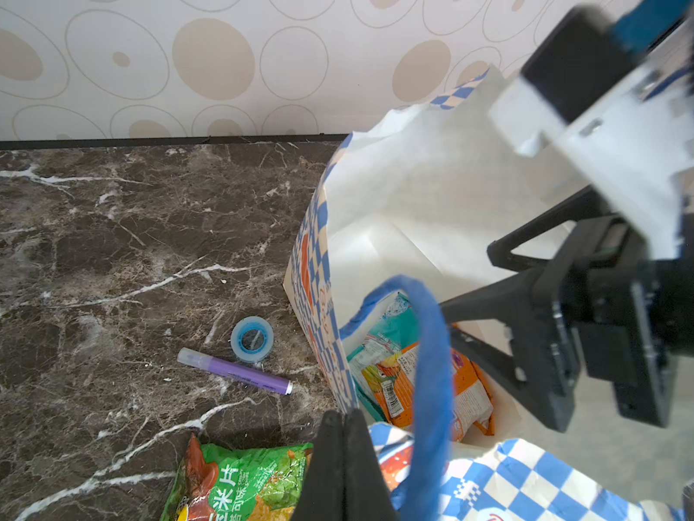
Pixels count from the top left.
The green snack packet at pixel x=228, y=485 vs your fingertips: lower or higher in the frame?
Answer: In the frame, the green snack packet at pixel x=228, y=485 appears lower than the fingertips.
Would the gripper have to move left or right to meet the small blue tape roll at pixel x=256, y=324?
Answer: That's left.
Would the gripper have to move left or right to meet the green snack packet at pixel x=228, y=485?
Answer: That's left.
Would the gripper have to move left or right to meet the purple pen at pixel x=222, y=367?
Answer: That's left.
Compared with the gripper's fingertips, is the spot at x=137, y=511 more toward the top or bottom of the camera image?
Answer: The spot at x=137, y=511 is closer to the bottom edge than the gripper's fingertips.
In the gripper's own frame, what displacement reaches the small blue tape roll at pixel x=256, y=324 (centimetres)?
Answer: Shift 10.4 centimetres left, 13.7 centimetres down and 22.0 centimetres forward.
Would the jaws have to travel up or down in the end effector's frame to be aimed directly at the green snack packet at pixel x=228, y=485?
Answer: In the gripper's frame, pointing straight at the green snack packet at pixel x=228, y=485 requires the gripper to move down.
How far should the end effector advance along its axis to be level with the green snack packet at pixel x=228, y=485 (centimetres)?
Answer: 9.2 centimetres in the pointing direction.
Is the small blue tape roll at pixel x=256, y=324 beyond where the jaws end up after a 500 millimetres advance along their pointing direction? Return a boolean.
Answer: False
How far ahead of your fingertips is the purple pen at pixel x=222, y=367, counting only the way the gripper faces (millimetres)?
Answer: Roughly 181 millimetres.
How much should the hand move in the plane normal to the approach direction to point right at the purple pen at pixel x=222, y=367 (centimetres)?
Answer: The in-plane displacement from the gripper axis to the purple pen at pixel x=222, y=367 amounts to 13.6 centimetres left and 16.4 centimetres down.
